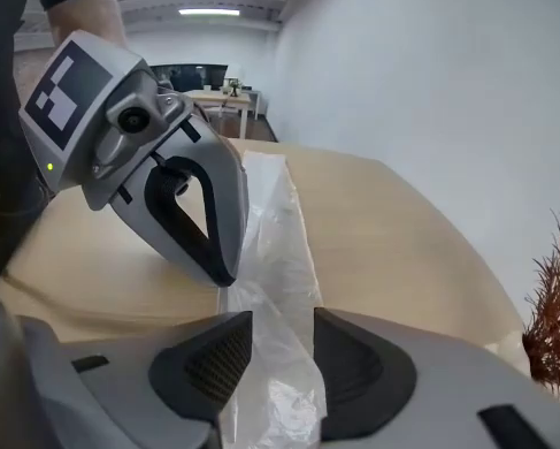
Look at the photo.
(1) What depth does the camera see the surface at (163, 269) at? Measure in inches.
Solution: 7.1 inches
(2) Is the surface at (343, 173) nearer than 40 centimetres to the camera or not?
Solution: nope
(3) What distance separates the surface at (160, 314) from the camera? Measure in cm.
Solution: 14.4 centimetres
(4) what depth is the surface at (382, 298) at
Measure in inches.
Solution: 7.8 inches
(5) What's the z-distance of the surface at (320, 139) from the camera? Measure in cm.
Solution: 135.8 centimetres
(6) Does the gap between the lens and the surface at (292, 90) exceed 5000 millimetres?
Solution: nope
